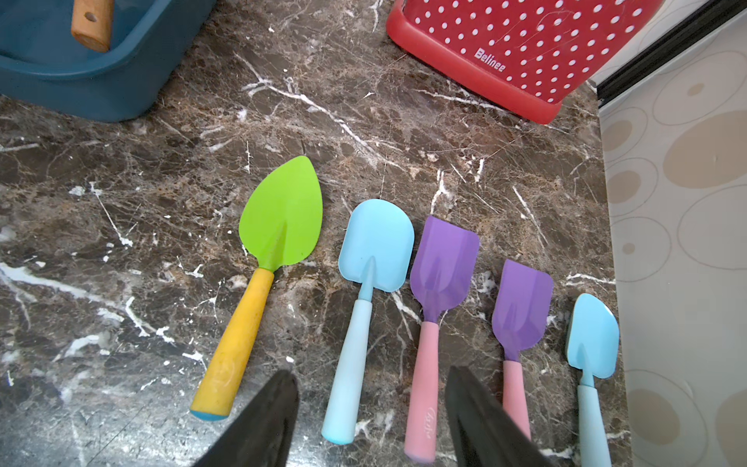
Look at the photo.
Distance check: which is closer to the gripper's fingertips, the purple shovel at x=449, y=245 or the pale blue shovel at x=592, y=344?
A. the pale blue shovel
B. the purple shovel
B.
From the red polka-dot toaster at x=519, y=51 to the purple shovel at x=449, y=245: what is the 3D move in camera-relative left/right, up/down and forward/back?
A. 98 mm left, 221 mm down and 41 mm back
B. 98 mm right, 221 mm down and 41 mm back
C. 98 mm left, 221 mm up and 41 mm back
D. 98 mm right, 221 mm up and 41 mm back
A.
